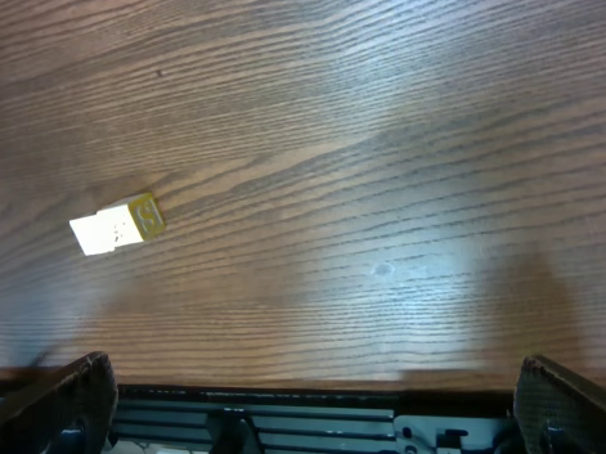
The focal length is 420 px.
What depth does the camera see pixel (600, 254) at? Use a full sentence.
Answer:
From where the picture was taken, pixel (600, 254) is about 0.244 meters away.
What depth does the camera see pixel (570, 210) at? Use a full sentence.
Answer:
From where the picture was taken, pixel (570, 210) is about 0.239 meters away.
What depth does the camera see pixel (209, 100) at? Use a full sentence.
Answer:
From where the picture was taken, pixel (209, 100) is about 0.280 meters away.
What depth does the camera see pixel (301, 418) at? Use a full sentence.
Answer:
From where the picture was taken, pixel (301, 418) is about 0.352 meters away.
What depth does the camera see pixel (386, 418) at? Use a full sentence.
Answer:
From where the picture was taken, pixel (386, 418) is about 0.320 meters away.
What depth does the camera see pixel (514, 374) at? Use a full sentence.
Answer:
From where the picture was taken, pixel (514, 374) is about 0.294 meters away.
